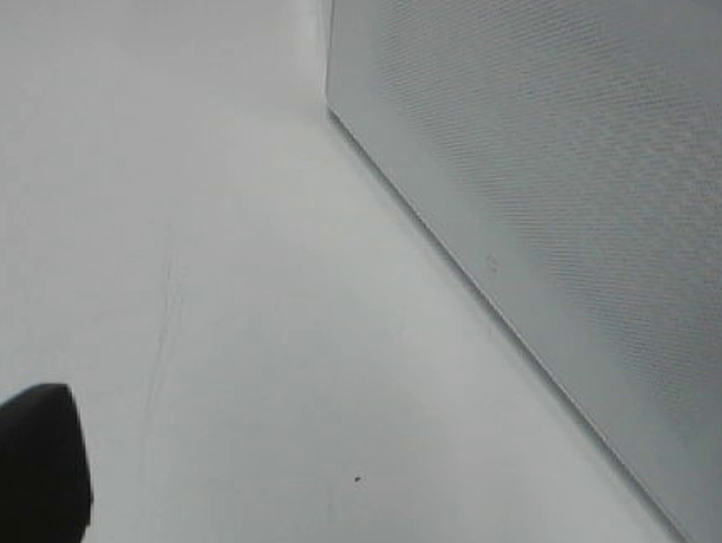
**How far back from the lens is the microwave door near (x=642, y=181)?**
About 11.0 in.

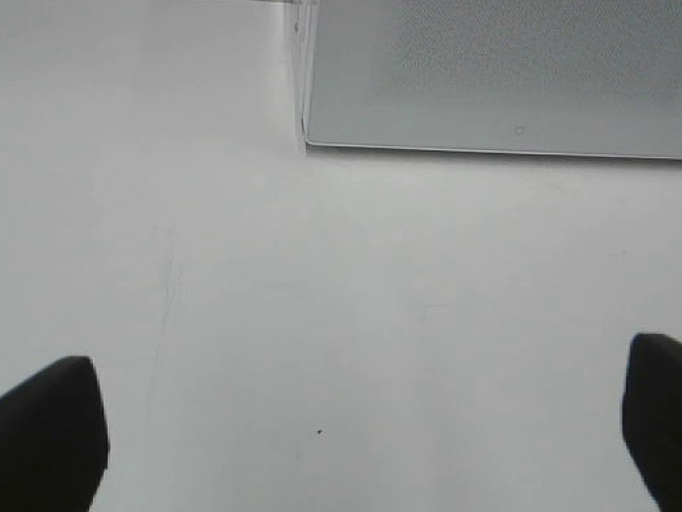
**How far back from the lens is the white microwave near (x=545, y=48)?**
About 16.3 in.

